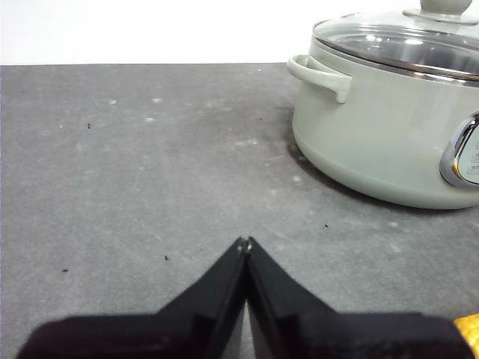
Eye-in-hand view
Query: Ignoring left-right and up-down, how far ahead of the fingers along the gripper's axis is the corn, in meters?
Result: 0.044
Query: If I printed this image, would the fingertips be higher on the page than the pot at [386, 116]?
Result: no
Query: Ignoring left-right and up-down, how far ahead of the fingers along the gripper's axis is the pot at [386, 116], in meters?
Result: 0.174
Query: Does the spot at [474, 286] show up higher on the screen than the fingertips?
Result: no
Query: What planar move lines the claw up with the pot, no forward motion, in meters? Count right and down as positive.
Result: 0.120, -0.021
